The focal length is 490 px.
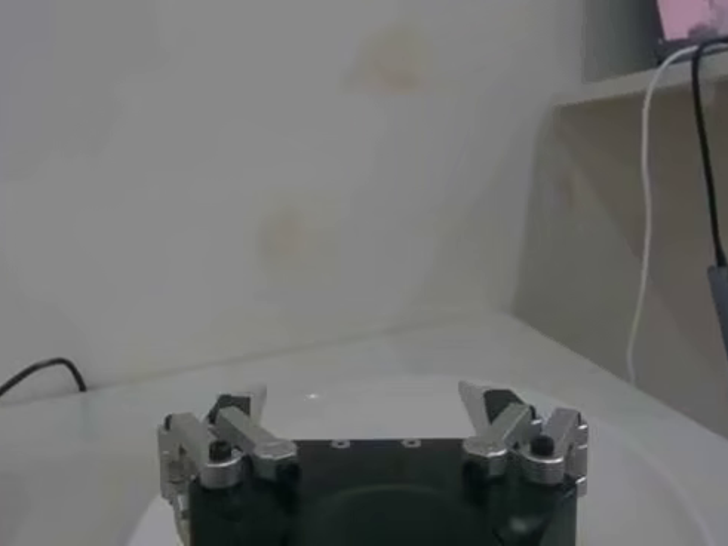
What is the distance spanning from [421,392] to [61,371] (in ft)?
1.40

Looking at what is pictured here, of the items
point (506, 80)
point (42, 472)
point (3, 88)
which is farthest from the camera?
point (506, 80)

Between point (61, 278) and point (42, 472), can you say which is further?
point (61, 278)

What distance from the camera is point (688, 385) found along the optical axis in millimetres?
715

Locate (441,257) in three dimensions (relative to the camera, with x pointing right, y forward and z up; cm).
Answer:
(9.6, 62.4, 1.9)

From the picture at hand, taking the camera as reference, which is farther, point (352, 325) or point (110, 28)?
point (352, 325)

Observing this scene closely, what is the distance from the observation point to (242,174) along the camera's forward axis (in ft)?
1.81

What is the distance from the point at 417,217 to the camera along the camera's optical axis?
60.6 cm

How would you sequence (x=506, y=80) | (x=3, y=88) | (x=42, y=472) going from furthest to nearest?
(x=506, y=80) → (x=3, y=88) → (x=42, y=472)

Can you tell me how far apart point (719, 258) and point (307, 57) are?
0.44 m

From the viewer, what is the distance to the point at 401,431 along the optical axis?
0.40 metres

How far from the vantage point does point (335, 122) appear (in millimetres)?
561

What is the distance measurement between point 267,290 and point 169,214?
0.14 meters

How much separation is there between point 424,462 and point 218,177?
0.47m

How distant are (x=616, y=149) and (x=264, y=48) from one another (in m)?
0.45

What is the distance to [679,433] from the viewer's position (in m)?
0.36

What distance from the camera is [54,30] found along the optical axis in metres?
0.49

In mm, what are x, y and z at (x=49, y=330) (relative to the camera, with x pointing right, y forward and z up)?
(-365, 545, -66)

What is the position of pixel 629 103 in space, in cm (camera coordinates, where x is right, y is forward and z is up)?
(33.0, 62.4, 21.1)

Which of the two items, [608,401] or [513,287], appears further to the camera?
[513,287]

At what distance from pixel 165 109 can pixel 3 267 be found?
0.25 metres

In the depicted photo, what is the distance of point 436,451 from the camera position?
16.0 cm

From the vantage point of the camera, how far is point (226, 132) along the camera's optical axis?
53.9cm
